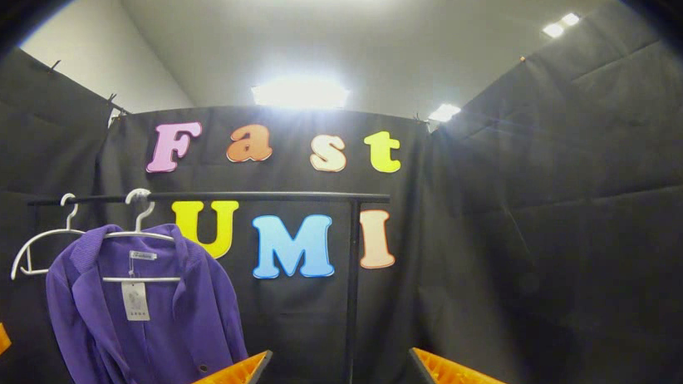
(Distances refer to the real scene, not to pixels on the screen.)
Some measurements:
distance the spot at (533, 88) to the spot at (287, 370): 1596 mm
the spot at (272, 240) depth: 1146 mm
point-to-point distance the spot at (160, 61)–the spot at (387, 52): 2460 mm
distance from the spot at (466, 75) to the spot at (218, 235): 3229 mm
the spot at (387, 52) depth: 2498 mm
